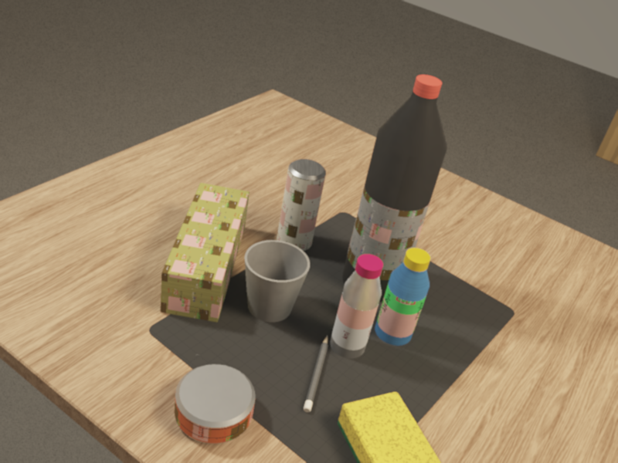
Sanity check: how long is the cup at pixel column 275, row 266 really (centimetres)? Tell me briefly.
Approximately 10.4 cm.
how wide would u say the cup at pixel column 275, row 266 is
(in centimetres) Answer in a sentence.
I'd estimate 7.0 cm.
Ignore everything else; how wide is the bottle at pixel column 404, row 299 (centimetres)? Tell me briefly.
Looks like 4.8 cm.
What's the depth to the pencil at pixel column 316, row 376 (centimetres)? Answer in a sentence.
It's 78.1 cm away.
